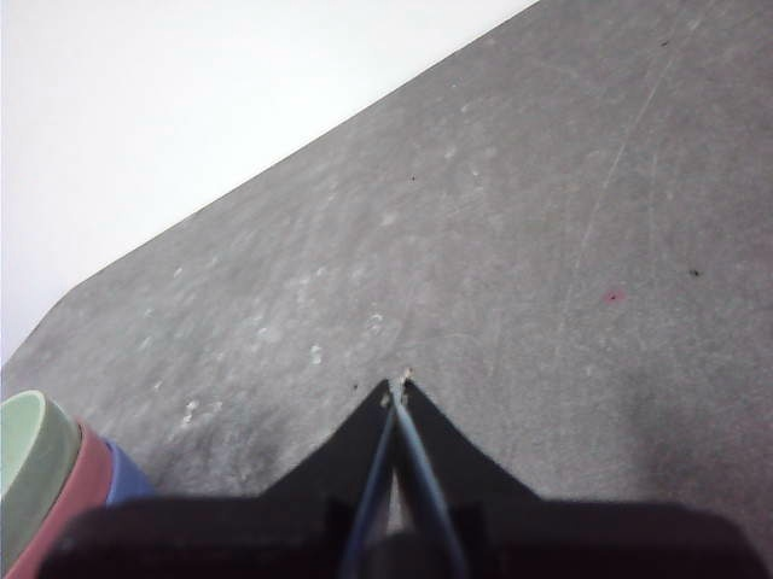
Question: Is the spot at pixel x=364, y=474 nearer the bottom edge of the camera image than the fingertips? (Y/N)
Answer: Y.

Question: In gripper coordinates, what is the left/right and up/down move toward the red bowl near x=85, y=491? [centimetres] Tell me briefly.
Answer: Move the gripper 14.2 centimetres left and 10.5 centimetres down.

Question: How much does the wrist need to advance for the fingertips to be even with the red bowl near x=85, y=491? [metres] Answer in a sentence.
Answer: The fingertips would draw level with the red bowl near x=85, y=491 after a forward move of 0.084 metres.

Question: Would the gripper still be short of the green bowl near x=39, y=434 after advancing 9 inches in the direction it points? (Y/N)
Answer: N

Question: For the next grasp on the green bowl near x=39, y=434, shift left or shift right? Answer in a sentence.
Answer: To line up with the green bowl near x=39, y=434, the gripper must shift left.

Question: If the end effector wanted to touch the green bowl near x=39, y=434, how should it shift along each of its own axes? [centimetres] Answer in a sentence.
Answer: Move the gripper 16.3 centimetres left, 8.1 centimetres down and 9.3 centimetres forward.

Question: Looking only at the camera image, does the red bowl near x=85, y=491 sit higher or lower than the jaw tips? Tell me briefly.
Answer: The red bowl near x=85, y=491 is lower in the camera image.

